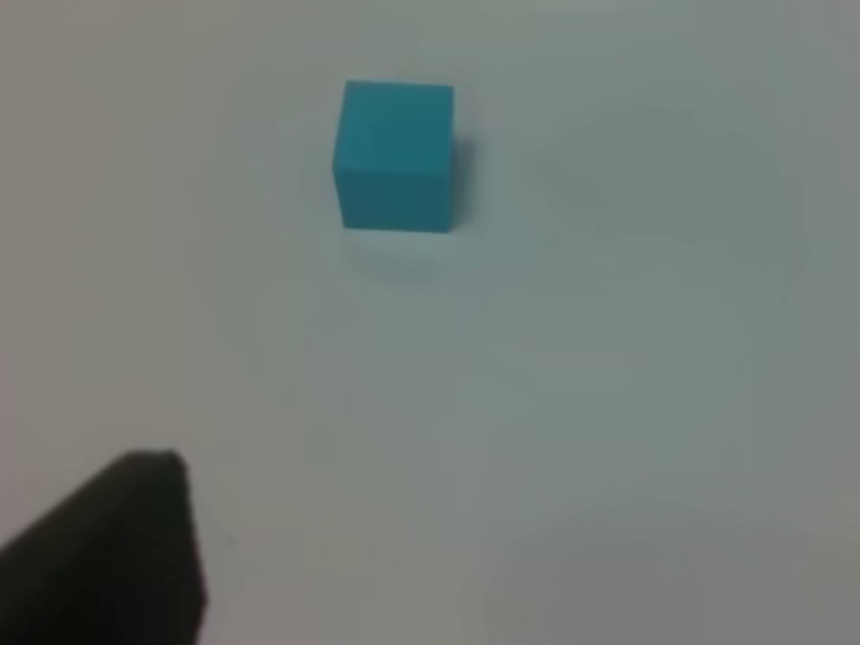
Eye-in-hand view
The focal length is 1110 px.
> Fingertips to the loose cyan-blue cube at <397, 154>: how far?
11.1 inches
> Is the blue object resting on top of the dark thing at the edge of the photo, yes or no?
No
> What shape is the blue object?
A cube
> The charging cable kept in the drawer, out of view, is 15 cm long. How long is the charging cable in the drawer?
The charging cable is 15 cm long.
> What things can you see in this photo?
A blue cube, a pale surface and a blurry dark object
